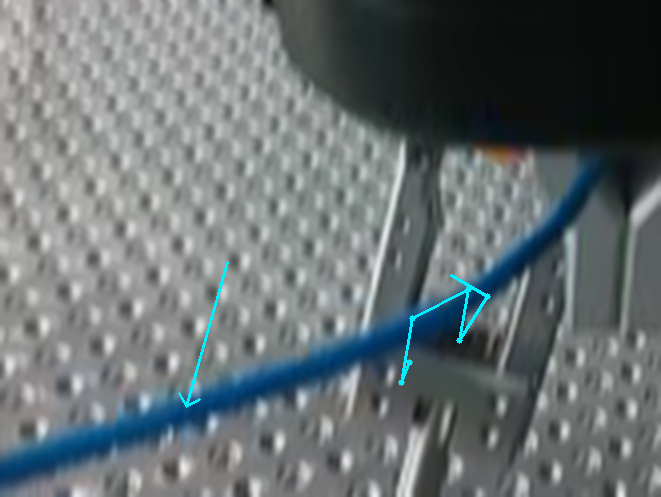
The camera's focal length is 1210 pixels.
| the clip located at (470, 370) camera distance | 199 mm. |
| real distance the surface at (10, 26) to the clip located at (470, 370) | 400 mm. |
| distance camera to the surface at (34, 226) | 429 mm. |
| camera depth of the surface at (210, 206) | 454 mm. |
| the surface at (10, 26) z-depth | 549 mm. |
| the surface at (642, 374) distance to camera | 404 mm. |
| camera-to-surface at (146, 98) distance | 516 mm. |
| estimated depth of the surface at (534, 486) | 352 mm. |
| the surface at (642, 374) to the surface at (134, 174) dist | 199 mm. |
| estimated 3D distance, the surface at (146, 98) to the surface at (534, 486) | 249 mm. |
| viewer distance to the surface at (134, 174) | 465 mm. |
